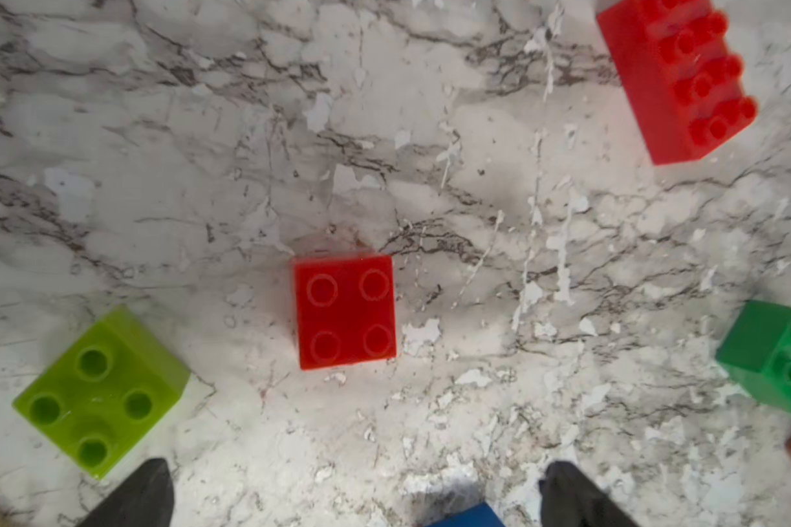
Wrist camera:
* **the green brick at <95, 403> side relative to gripper (left/right):** left
* **forward distance from fingertips along the approach axis to the green brick at <95, 403> (centimeters):** 2.7
